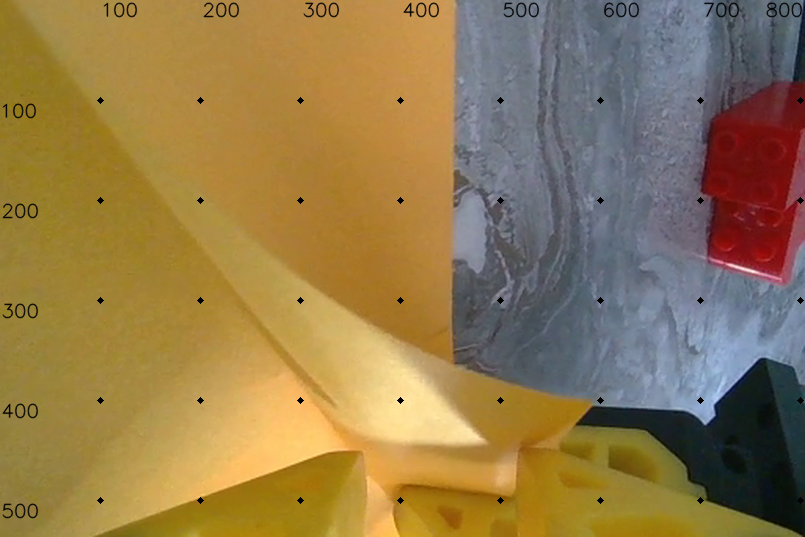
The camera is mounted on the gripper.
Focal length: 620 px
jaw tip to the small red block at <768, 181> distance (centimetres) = 19.3
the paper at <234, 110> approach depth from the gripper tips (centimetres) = 1.7
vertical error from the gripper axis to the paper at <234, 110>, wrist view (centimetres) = up: 5.2
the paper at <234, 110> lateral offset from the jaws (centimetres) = left: 2.9
